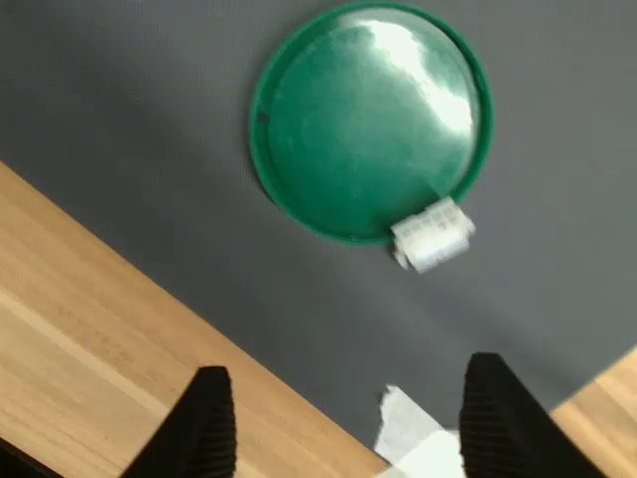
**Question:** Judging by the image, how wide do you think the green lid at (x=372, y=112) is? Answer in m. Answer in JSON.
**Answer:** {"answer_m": 0.086}

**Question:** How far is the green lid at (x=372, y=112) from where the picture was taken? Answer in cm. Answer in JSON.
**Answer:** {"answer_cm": 21.4}

